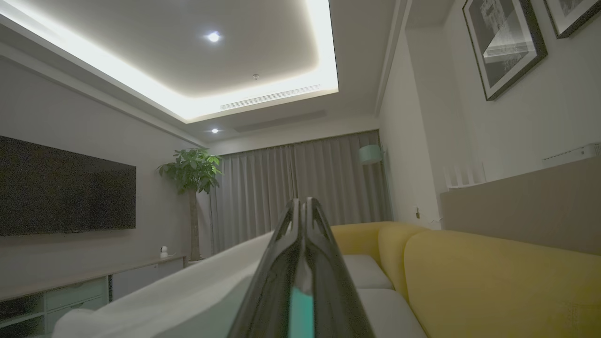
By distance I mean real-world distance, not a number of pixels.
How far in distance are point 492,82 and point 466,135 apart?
1.429ft

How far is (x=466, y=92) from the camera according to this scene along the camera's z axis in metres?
1.48

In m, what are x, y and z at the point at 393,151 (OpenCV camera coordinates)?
(1.099, -0.436, 2.751)

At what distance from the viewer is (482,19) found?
3.805ft

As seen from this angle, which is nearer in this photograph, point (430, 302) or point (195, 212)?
point (430, 302)

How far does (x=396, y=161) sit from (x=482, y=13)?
1587 mm

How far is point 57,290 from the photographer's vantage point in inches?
61.01

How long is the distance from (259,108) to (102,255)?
95.78 inches

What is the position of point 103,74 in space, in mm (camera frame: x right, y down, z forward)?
(-2004, -1151, 2270)

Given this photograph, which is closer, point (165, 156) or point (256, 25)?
point (256, 25)

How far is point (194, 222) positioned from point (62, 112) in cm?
186.0

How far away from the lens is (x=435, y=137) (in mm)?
1587

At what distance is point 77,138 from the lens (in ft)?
6.87

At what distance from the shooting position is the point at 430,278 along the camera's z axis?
0.87 m

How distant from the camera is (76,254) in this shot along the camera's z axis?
76.28 inches

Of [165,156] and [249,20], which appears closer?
[249,20]

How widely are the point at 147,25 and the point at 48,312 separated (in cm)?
232.4

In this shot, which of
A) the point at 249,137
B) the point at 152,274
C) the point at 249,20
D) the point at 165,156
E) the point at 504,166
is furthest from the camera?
the point at 249,137

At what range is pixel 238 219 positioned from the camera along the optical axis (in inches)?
152.49

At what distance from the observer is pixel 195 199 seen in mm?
3326

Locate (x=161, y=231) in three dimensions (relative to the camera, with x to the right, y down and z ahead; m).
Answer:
(-1.740, 0.541, 2.875)

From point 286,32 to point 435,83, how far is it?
1.37 meters

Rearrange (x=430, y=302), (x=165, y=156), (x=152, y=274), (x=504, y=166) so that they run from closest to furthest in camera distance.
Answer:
(x=430, y=302) < (x=504, y=166) < (x=152, y=274) < (x=165, y=156)
